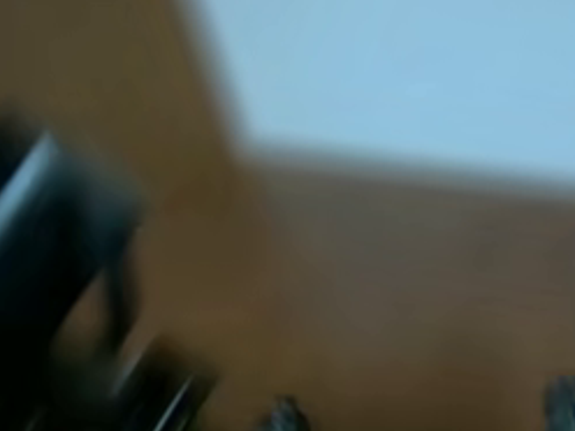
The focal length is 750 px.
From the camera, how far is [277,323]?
2.364 ft

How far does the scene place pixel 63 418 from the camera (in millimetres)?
310

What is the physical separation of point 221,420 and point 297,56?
0.489m

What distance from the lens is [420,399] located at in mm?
553

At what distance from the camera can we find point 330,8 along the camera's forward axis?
863 mm

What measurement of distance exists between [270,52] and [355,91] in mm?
146

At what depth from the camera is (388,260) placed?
2.479 ft

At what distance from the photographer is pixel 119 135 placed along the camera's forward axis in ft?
3.422

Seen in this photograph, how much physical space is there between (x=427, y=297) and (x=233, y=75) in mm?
515

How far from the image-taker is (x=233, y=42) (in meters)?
1.026

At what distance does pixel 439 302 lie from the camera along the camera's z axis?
2.151 feet

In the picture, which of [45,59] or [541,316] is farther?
[45,59]

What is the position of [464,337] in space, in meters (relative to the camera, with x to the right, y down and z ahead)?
(0.144, 0.099, 0.598)

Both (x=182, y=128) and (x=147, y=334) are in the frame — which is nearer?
(x=147, y=334)

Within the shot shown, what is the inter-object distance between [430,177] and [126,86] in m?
0.432

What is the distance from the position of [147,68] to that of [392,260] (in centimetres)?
48.8

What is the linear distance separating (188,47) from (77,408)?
2.751 feet

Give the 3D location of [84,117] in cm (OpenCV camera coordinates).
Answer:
(-25.2, -12.7, 101.0)

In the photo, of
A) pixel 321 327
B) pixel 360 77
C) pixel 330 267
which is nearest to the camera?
pixel 321 327

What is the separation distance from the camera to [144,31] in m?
1.047

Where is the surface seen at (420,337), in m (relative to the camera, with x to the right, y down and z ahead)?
(0.112, 0.101, 0.620)

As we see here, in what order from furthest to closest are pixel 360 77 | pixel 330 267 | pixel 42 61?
pixel 42 61, pixel 360 77, pixel 330 267

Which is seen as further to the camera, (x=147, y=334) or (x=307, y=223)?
(x=307, y=223)
